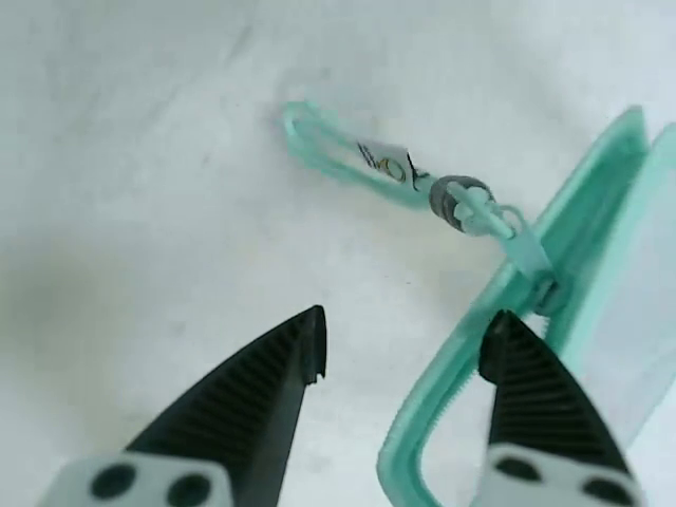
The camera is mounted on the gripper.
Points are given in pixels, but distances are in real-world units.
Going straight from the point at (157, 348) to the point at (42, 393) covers 0.069 m.
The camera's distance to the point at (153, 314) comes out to 0.262 m.
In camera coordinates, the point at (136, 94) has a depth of 0.239 m.
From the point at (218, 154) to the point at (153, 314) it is 0.094 m.
